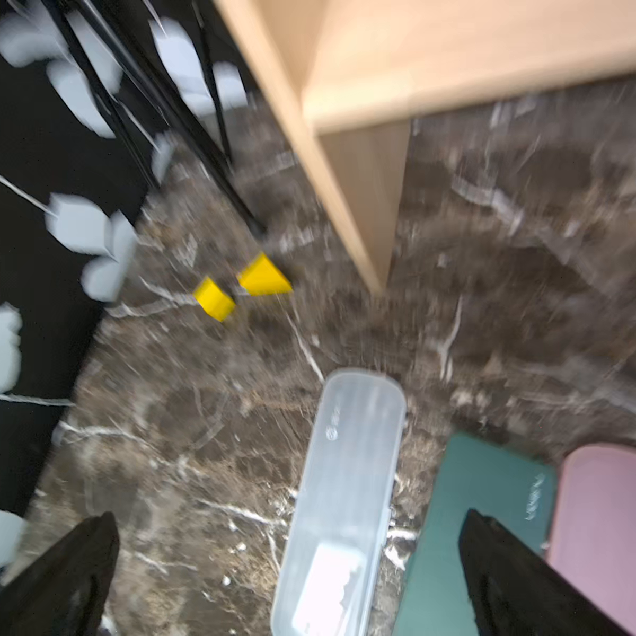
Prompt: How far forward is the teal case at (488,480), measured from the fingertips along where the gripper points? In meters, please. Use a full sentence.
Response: The approach-axis offset between the TCP and the teal case at (488,480) is 0.120 meters.

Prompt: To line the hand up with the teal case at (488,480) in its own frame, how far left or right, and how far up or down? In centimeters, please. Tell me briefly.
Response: Go 14.4 centimeters right and 11.6 centimeters down.

